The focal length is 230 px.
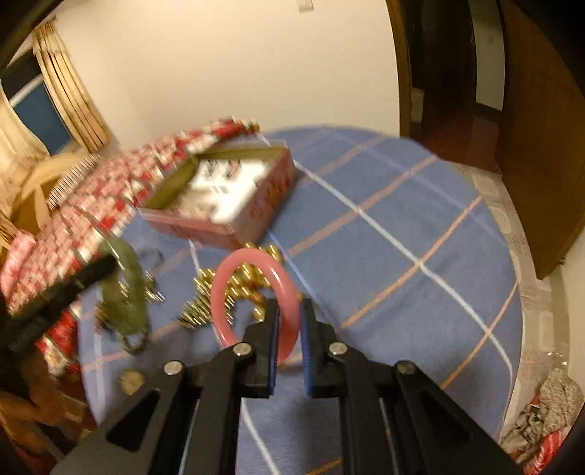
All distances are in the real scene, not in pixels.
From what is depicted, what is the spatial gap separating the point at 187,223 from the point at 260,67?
1.421m

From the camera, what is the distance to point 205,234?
22.9 cm

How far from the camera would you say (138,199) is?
413mm

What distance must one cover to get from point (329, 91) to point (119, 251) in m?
1.408

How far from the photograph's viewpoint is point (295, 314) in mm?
115

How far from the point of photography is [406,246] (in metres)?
0.184

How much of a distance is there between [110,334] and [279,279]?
0.257 m

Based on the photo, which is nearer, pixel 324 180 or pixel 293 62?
pixel 324 180

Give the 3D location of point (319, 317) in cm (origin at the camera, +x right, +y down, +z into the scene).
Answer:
(2.7, 5.4, 17.1)

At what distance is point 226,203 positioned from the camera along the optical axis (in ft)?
0.979

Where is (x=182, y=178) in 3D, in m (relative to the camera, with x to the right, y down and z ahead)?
(-0.180, -0.123, 0.349)

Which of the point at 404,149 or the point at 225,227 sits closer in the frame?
the point at 225,227

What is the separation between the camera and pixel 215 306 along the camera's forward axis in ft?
0.471

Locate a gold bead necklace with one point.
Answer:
[233, 289]

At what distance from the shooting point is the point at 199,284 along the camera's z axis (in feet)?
0.715

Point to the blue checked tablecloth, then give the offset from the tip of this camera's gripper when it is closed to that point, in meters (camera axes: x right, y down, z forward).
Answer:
(402, 219), offset (0.116, -0.066, 0.073)

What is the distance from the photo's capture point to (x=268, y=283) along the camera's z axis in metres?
0.202

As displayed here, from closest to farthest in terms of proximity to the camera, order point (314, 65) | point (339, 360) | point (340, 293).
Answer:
point (339, 360), point (340, 293), point (314, 65)

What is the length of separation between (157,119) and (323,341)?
2.495 metres
